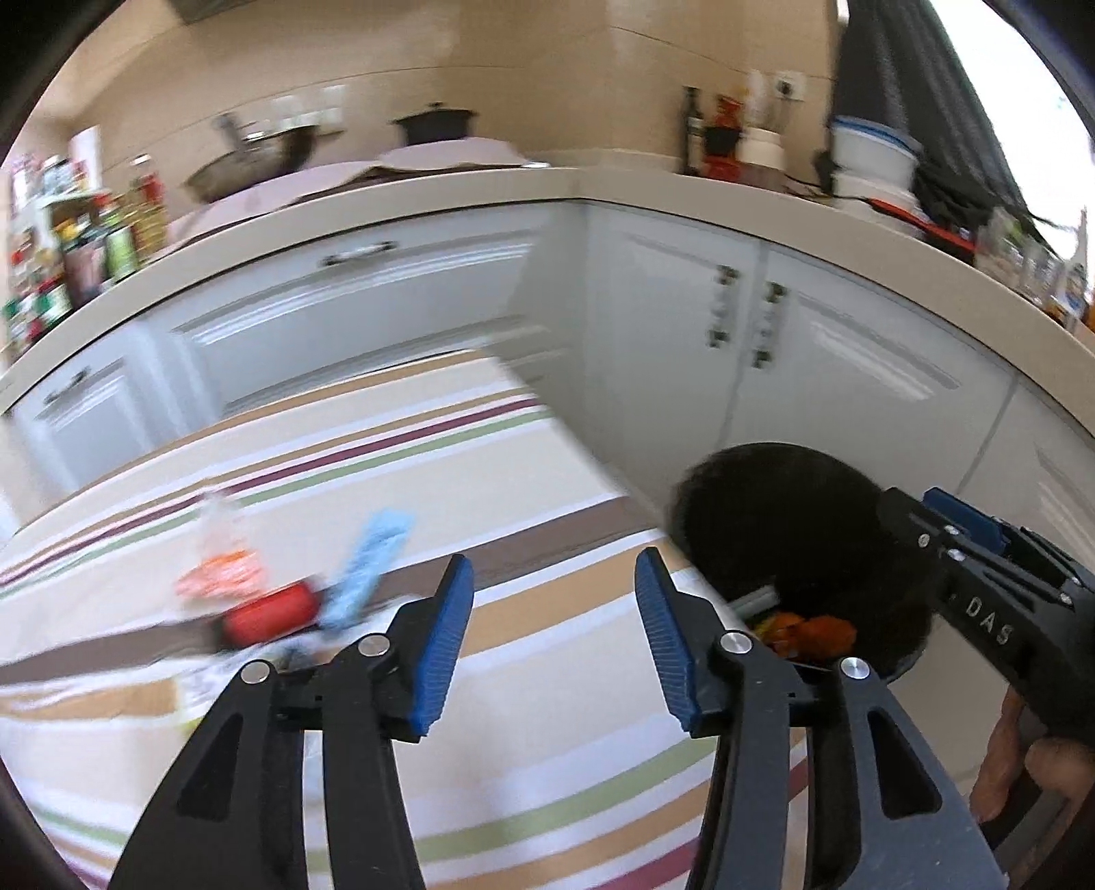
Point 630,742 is 0 centimetres above the table.
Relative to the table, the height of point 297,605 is 2 centimetres.
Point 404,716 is 10 centimetres above the table.
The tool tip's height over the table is 7 centimetres.
